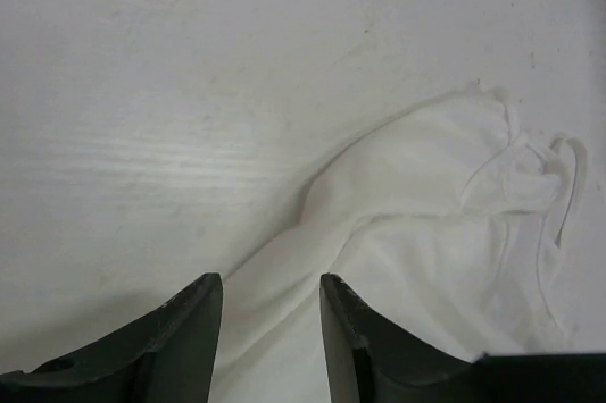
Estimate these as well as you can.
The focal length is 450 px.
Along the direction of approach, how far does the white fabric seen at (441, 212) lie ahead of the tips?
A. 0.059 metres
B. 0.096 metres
B.

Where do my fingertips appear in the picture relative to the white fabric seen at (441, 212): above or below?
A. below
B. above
A.

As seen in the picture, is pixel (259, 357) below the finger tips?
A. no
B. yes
B.

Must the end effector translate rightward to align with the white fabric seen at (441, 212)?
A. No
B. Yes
B.

